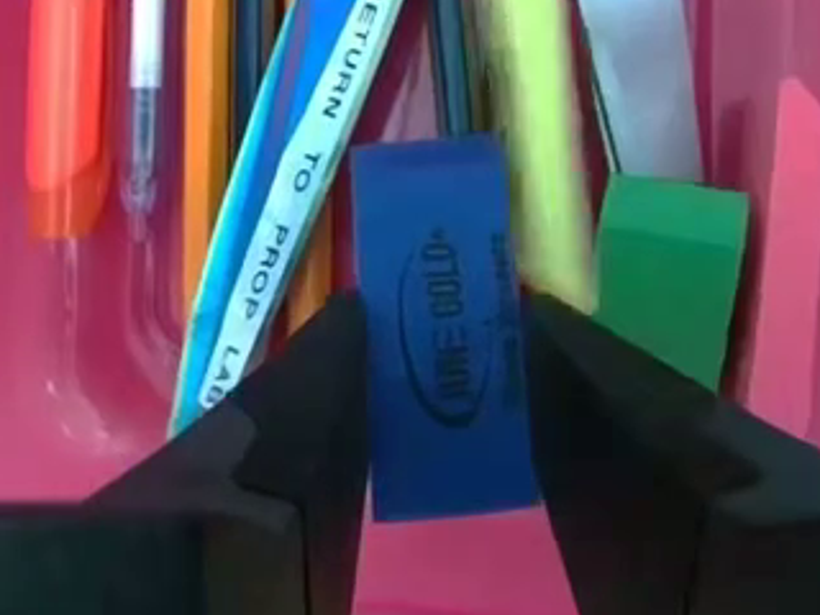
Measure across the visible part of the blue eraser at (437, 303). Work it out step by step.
True size ≈ 4.5 cm
Edge pixels: (424, 143), (455, 516)
Size in the image = √((455 − 424)² + (516 − 143)²) = 374 px
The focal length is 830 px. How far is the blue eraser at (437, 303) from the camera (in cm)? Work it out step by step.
Depth = focal length × true size ÷ size in the image = 830 × 4.5 ÷ 374 = 10.0 cm
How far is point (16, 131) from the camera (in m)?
0.14
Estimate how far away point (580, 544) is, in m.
0.09
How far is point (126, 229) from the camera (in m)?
0.14
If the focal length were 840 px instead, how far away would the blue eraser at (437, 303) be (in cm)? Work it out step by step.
Depth = focal length × true size ÷ size in the image = 840 × 4.5 ÷ 374 = 10.1 cm
